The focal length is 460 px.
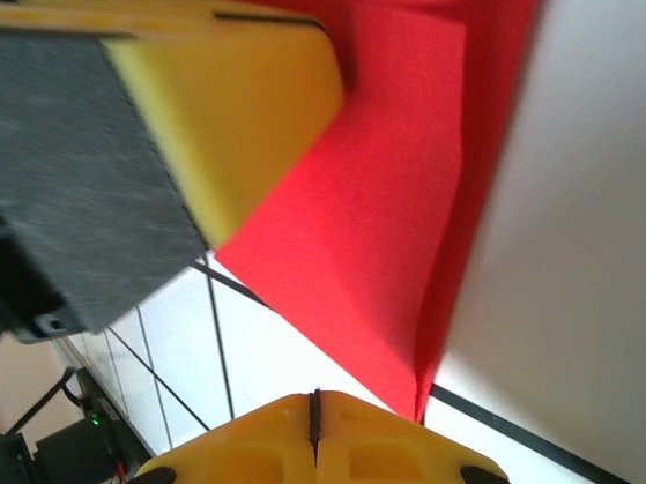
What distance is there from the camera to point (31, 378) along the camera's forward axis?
2.167 feet

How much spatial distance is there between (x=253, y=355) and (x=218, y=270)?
3.4 centimetres

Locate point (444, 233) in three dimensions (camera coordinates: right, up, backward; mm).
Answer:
(24, 2, -91)

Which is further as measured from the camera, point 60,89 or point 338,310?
point 338,310

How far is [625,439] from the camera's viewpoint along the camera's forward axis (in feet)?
0.250

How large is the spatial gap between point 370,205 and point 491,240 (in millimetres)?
29

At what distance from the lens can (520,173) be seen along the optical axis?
0.076m

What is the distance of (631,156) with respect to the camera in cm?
6.4

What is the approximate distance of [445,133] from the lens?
84 millimetres

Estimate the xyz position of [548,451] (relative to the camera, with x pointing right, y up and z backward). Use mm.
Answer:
(43, -40, -88)

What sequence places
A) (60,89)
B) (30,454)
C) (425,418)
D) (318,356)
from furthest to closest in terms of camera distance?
(30,454)
(318,356)
(425,418)
(60,89)

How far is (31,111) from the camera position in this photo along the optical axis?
0.202 ft

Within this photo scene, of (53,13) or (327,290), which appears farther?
(327,290)

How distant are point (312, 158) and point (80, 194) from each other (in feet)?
0.186

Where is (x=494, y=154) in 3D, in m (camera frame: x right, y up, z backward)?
(0.029, 0.015, -0.078)

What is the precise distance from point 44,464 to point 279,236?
1.259 feet

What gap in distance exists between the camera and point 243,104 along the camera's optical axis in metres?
0.072

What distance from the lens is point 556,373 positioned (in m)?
0.082

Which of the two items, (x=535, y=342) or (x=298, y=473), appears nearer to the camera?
(x=298, y=473)

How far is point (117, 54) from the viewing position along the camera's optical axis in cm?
5.9

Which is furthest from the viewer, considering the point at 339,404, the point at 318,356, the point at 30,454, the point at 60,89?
the point at 30,454

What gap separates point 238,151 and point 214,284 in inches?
4.42

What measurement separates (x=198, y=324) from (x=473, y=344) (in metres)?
0.139
